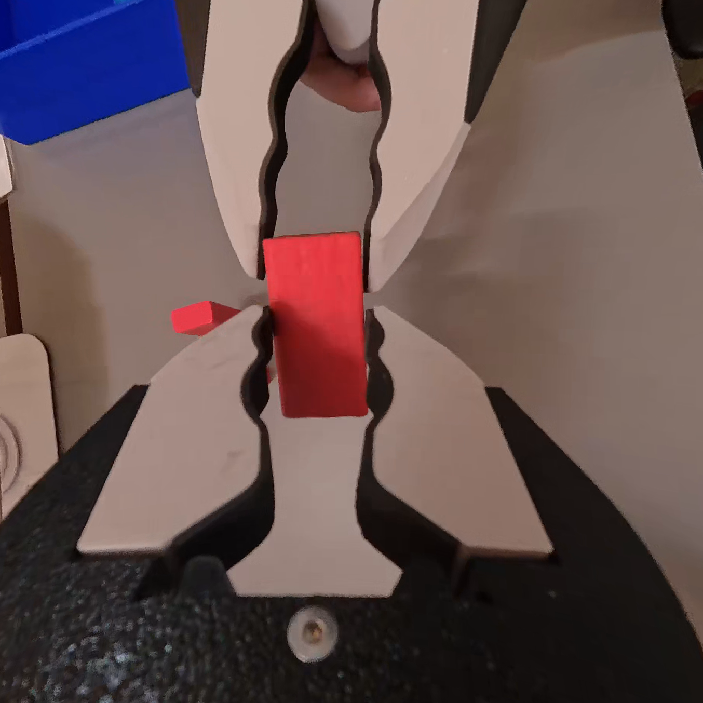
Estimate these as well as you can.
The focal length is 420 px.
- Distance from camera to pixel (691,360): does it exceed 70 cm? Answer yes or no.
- no
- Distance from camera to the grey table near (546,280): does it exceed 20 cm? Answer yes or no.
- yes
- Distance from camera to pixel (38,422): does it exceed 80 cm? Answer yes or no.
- no
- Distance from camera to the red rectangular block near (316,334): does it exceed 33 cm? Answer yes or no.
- no
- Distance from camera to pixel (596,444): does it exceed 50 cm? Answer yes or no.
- no
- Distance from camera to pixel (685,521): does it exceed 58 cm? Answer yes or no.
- no
